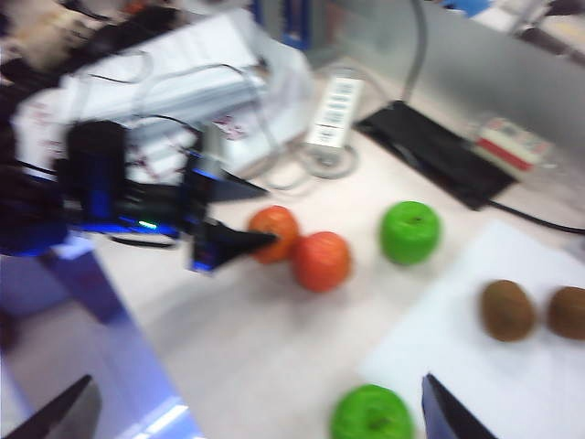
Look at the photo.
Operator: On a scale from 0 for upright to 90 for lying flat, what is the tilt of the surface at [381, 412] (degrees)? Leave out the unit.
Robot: 87
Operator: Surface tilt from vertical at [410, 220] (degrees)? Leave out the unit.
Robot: 84
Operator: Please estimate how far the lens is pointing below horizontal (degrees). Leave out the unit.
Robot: 52
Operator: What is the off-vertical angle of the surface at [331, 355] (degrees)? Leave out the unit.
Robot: 90
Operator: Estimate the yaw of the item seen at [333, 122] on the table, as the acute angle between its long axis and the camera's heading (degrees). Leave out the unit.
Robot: 20
